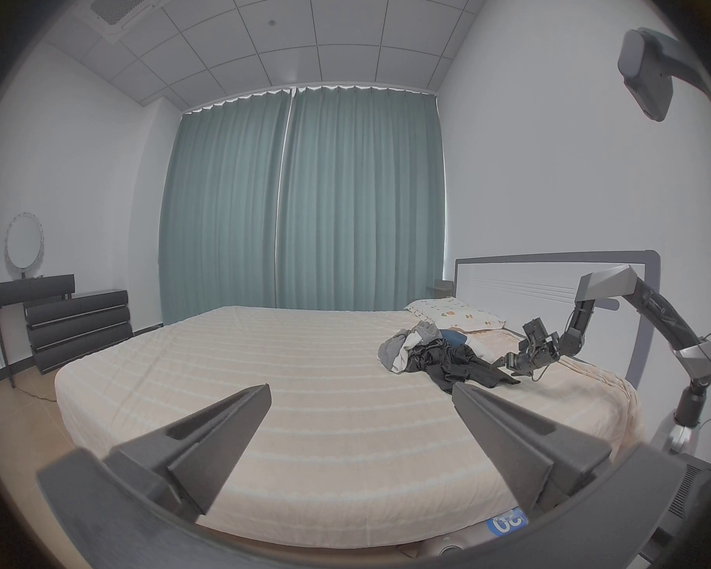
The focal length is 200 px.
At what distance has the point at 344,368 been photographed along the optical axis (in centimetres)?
67.0

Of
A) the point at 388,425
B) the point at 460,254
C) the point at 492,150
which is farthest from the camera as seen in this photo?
the point at 460,254

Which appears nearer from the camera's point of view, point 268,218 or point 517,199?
point 517,199

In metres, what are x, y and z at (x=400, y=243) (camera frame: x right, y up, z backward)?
(0.444, 0.407, -1.965)

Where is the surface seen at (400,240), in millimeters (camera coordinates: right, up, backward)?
(452, 442, -1962)

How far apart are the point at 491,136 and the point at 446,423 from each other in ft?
5.57

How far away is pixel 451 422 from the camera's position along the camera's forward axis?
388 mm

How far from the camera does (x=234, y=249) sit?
1.93 meters

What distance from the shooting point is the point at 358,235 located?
1943 mm

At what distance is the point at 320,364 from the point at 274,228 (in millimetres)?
1638

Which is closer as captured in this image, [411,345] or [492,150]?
[411,345]

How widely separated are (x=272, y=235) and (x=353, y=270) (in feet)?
2.92

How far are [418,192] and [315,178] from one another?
41.81 inches

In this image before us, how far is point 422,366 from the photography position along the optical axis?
643mm

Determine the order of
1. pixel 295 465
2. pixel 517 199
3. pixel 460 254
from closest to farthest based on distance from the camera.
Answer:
1. pixel 295 465
2. pixel 517 199
3. pixel 460 254

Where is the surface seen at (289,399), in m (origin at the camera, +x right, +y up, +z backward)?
(-0.180, -0.307, -0.482)

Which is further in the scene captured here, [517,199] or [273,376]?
[517,199]

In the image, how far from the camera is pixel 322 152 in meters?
1.85

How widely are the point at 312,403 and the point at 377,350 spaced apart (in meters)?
0.42

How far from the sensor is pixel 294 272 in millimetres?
1966

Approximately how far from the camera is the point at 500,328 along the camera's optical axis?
1.01 meters

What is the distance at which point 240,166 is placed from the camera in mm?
1842

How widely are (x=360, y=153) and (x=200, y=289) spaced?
2.30m
